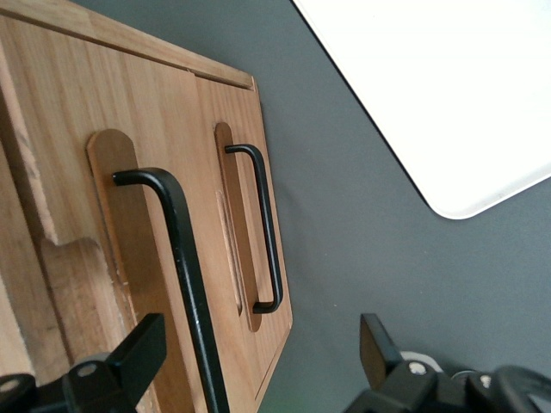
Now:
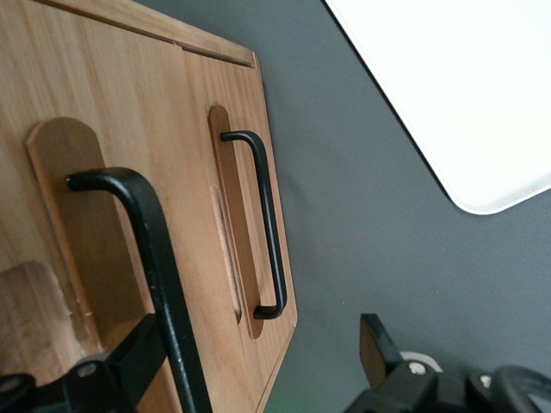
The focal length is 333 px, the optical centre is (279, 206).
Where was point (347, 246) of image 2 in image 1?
[338, 251]
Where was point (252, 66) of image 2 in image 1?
[251, 89]
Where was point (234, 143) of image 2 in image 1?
[236, 155]
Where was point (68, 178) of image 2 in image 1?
[114, 175]
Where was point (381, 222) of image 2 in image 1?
[368, 228]
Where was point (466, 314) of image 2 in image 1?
[447, 312]
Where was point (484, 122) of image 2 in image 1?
[455, 137]
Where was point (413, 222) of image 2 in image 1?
[397, 227]
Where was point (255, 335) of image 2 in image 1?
[254, 329]
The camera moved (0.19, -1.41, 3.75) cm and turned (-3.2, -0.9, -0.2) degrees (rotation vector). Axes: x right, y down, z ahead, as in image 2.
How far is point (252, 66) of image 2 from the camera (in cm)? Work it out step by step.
Match in image 1: (251, 89)
Lens distortion: small
Corrected for the turn = (251, 89) rotated by (3.2, 0.9, 0.2) degrees = (256, 68)
Parallax in x = 256 - 252 = 4 px, too small to triangulate
Depth by eye ≈ 35.8 cm
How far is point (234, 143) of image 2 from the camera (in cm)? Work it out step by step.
Match in image 1: (236, 155)
Lens distortion: small
Corrected for the turn = (236, 155) rotated by (3.2, 0.9, 0.2) degrees = (241, 136)
Parallax in x = 241 - 234 = 7 px, too small to triangulate
Depth by eye ≈ 29.1 cm
